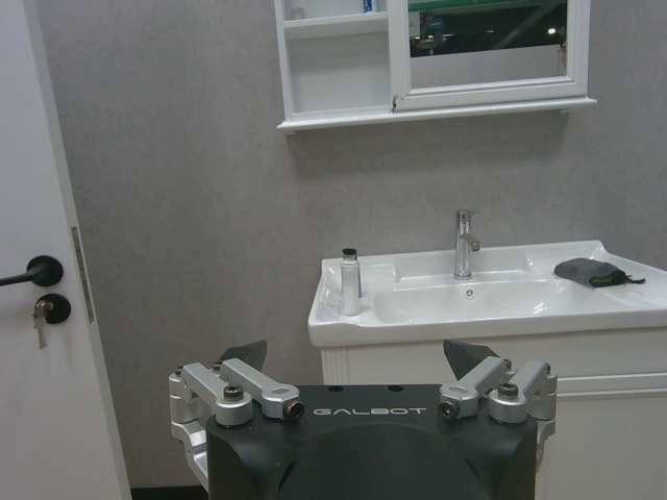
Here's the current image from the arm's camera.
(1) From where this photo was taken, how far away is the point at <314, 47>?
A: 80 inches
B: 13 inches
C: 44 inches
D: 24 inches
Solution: C
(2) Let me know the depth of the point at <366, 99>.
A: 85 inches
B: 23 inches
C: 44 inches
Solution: C
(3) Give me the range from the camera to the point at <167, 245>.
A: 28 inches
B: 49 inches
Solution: B
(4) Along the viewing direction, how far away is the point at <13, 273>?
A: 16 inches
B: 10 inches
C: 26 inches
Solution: C
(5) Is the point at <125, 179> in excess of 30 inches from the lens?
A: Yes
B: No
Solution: A
